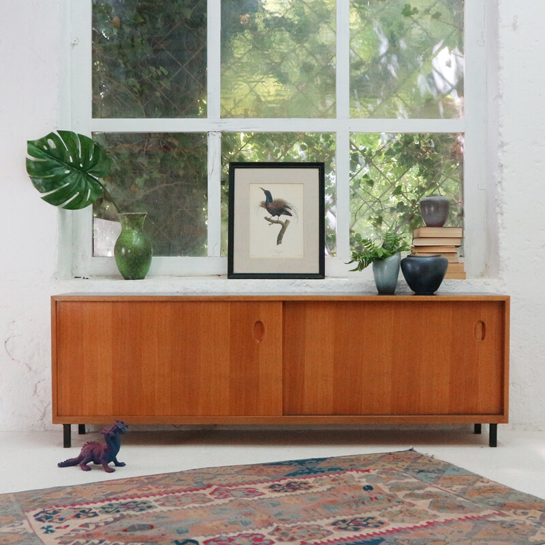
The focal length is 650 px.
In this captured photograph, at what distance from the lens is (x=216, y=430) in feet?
11.2

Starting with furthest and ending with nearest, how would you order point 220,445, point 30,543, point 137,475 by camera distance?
point 220,445 → point 137,475 → point 30,543

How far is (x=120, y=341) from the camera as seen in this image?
9.72 ft

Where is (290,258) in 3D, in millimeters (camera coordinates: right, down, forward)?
(95, -73, 3391)

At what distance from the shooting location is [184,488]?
2.39 m

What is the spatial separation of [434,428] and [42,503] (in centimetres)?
203

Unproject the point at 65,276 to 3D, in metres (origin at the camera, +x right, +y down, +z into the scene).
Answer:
(-1.10, 0.02, 3.44)

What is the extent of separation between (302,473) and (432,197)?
1.58m

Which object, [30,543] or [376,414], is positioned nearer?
[30,543]

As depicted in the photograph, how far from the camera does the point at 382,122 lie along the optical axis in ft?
11.6

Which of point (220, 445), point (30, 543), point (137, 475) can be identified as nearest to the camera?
point (30, 543)

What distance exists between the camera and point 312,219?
3.39 m

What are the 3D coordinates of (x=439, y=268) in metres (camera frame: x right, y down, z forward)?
(0.79, -0.02, 3.07)

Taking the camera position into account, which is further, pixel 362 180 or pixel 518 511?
pixel 362 180

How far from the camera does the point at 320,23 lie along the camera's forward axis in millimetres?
3555

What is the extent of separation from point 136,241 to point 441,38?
2.00 metres

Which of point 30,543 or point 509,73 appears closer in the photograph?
point 30,543

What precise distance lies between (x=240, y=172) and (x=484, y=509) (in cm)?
201

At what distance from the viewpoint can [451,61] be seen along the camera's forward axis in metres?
3.57

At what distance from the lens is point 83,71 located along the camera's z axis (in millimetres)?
3514

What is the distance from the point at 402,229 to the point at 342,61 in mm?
976

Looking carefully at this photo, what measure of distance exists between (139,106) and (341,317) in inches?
64.0

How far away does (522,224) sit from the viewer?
3.38 m
